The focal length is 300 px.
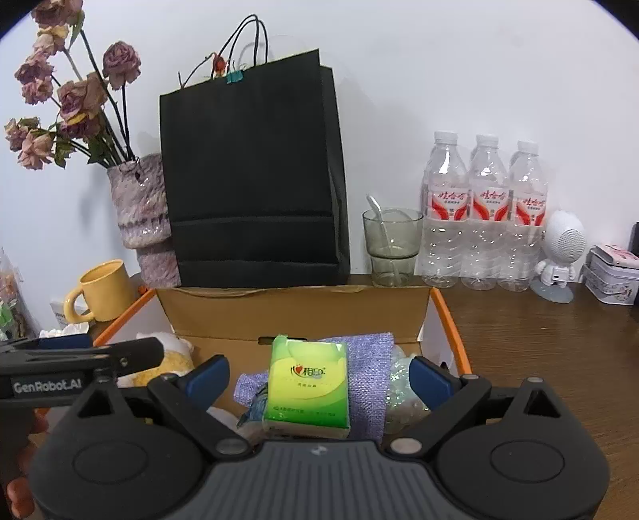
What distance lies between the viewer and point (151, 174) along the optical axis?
393 millimetres

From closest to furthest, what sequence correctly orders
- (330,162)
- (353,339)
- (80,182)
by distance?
(353,339) → (330,162) → (80,182)

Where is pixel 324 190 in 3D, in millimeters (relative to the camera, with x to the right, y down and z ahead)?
(4, -111, 327)

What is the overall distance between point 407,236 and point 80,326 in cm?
52.6

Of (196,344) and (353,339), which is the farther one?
(196,344)

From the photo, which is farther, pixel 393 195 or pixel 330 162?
pixel 393 195

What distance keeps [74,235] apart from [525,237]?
1.06m

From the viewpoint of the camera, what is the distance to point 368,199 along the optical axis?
438 millimetres

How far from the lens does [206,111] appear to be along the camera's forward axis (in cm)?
32.3

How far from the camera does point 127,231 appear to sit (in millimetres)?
418

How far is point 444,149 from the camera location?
34.5cm

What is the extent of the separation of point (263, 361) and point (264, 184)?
0.21m

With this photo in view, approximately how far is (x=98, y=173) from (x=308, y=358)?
706 mm

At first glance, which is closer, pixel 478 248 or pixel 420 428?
pixel 420 428

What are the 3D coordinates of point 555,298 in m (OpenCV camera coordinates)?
(0.366, 0.016, 0.354)

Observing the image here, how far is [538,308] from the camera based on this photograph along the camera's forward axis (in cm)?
34.5

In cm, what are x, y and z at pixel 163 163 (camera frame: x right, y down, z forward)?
(-22.8, -18.2, 36.3)

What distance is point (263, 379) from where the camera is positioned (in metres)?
0.23

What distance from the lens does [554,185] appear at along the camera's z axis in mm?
341

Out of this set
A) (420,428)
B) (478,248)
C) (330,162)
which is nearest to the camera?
(420,428)

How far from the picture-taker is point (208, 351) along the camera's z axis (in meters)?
0.33

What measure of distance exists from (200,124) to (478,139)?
1.241 ft

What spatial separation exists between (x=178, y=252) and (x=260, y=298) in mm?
204
